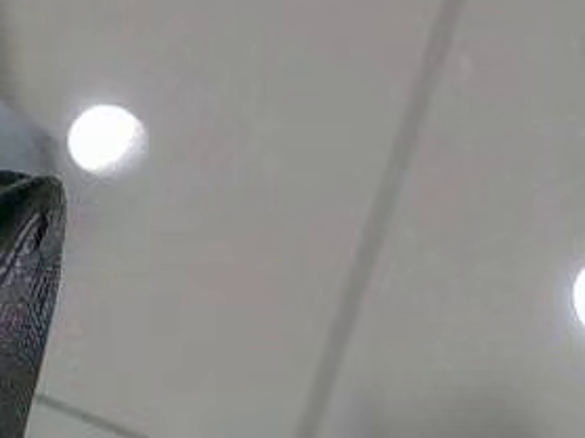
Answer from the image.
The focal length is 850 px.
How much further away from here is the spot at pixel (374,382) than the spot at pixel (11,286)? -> approx. 51.8 cm
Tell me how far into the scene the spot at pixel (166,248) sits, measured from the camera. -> approx. 64.6 cm
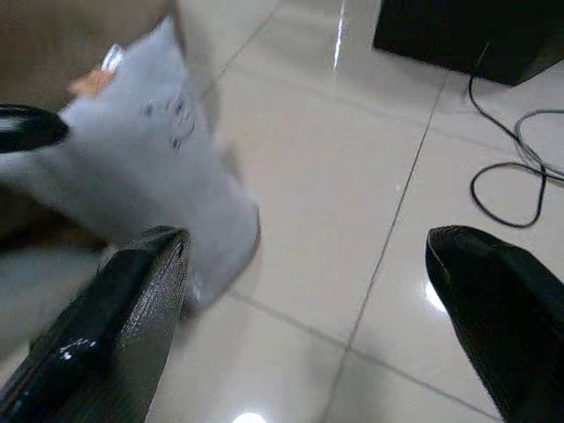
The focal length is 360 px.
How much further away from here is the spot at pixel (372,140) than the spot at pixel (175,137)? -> approx. 37.4 cm
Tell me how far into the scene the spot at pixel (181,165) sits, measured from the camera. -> approx. 47.5 cm
